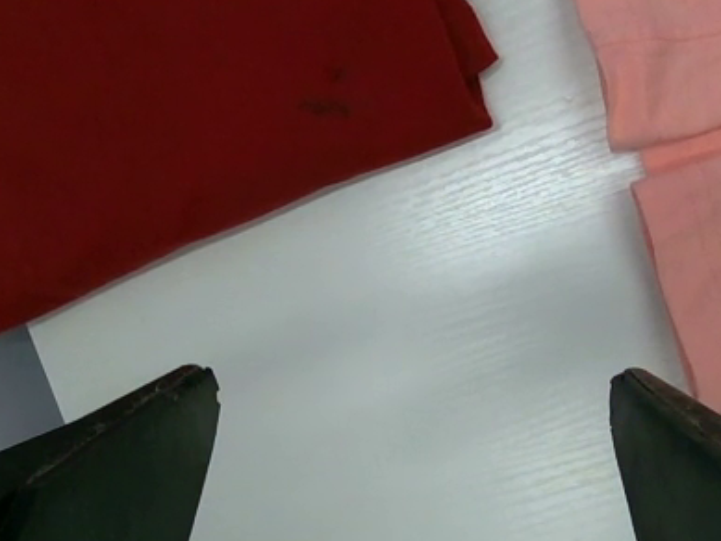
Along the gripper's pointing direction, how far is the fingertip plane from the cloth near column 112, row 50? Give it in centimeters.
18.2
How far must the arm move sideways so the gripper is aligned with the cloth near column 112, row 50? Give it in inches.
5.0 left
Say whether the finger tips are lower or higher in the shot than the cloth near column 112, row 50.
lower
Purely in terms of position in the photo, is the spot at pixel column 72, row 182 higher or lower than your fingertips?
higher
